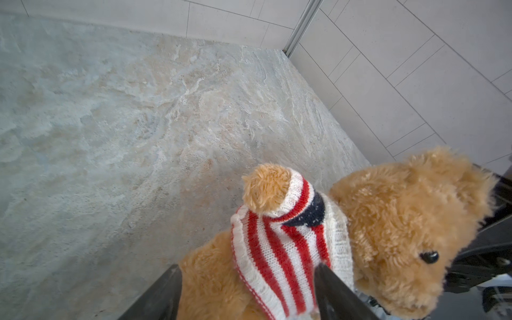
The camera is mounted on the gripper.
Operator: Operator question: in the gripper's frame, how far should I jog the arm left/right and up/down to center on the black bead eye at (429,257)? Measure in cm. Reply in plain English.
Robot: The sideways and vertical offset from the gripper's axis to the black bead eye at (429,257) is 13.4 cm right and 2.3 cm down.
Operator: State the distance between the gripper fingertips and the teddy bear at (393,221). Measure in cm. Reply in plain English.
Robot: From the end effector fingertips to the teddy bear at (393,221) it is 11.7 cm.
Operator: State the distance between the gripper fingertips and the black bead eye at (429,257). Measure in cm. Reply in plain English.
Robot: From the end effector fingertips to the black bead eye at (429,257) it is 13.8 cm.
